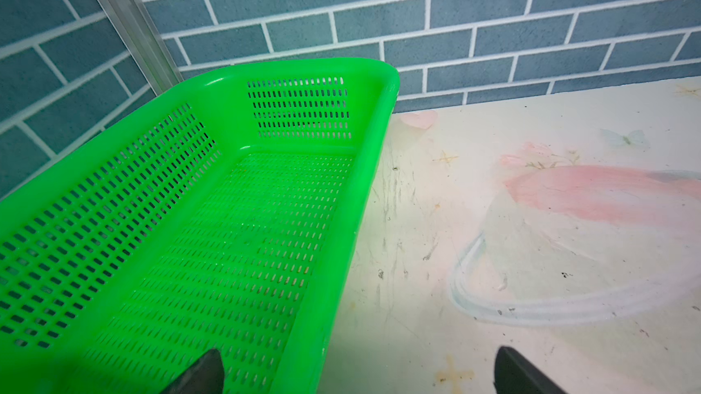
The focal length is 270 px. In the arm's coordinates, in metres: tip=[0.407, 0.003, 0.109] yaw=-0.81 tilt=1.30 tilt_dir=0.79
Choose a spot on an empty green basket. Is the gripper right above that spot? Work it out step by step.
Empty green basket: at (358, 188)
Where the gripper would land: below the picture
Error right in the picture ≈ 0.001 m
Error up in the picture ≈ 0.087 m
Picture right, in the arm's axes = (cos(yaw), sin(yaw)) = (cos(-0.81), sin(-0.81)) = (0.689, -0.724)
Picture up, in the arm's axes = (-sin(yaw), cos(yaw)) = (0.724, 0.689)
Move = error right × picture right + error up × picture up = 0.001 × (0.689, -0.724) + 0.087 × (0.724, 0.689) = (0.064, 0.059) m
Goal = tip + move = (0.407, 0.003) + (0.064, 0.059) = (0.471, 0.062) m
Distance to move = √(0.064² + 0.059²) = 0.087 m
Lined up (within 0.02 m)? 0.087 ≥ 0.02, so no
